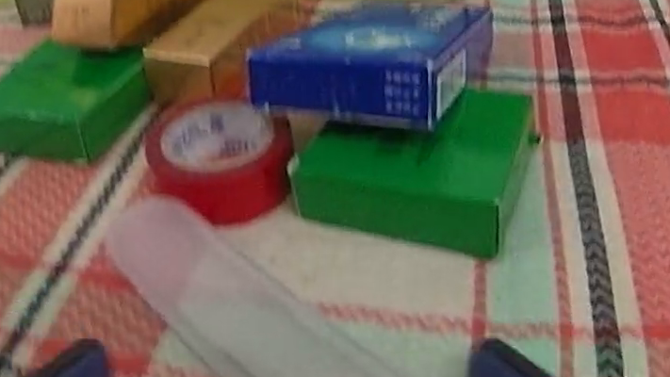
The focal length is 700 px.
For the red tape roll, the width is 4.3 cm.
